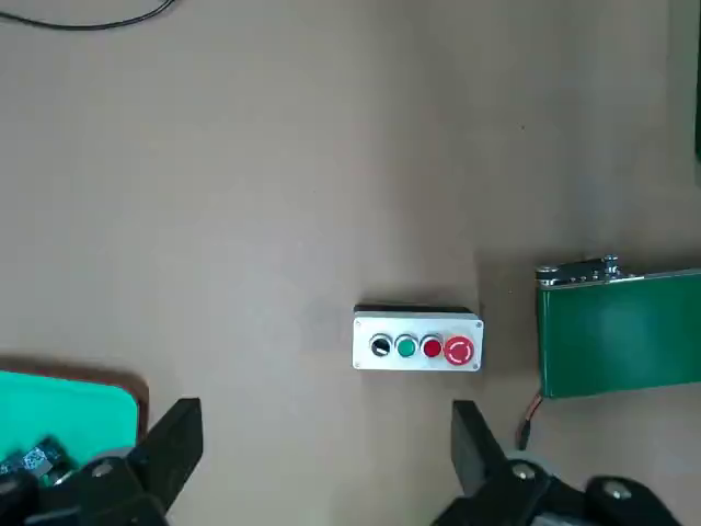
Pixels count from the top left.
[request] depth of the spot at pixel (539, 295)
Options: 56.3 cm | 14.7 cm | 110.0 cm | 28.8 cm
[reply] 56.3 cm
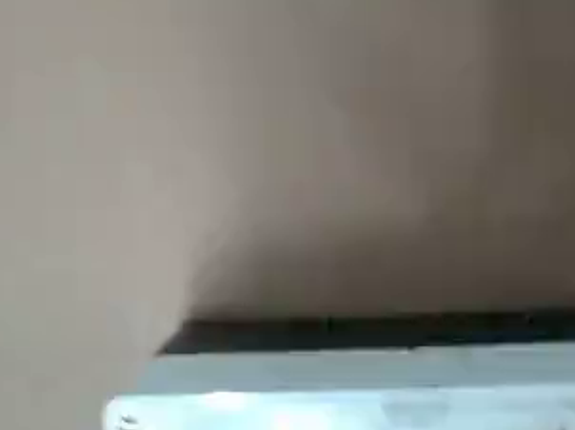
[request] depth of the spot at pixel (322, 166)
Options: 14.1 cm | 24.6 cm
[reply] 24.6 cm
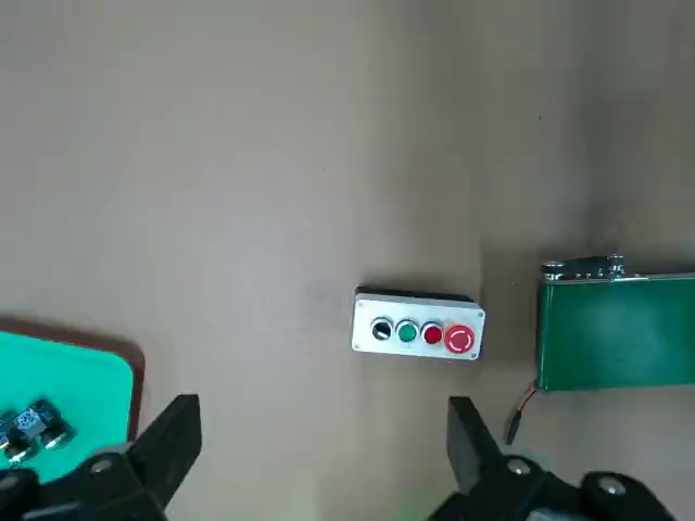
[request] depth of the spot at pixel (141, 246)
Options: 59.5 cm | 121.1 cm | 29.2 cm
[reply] 59.5 cm
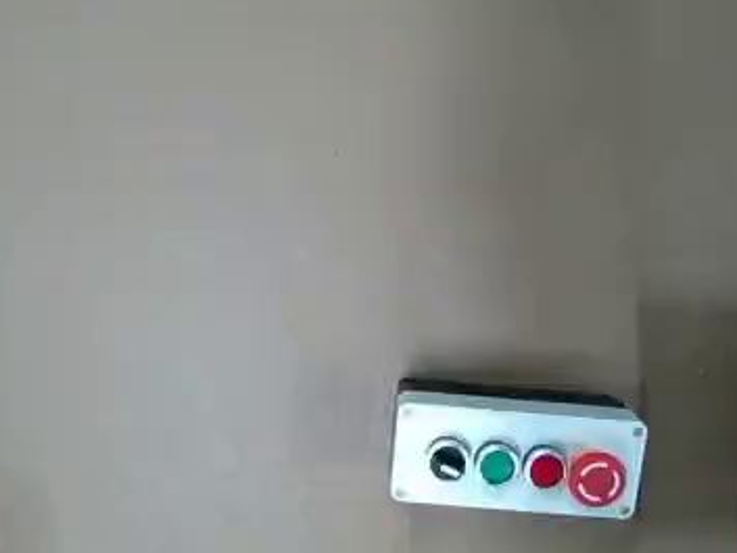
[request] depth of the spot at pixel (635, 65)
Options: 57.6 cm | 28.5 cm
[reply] 57.6 cm
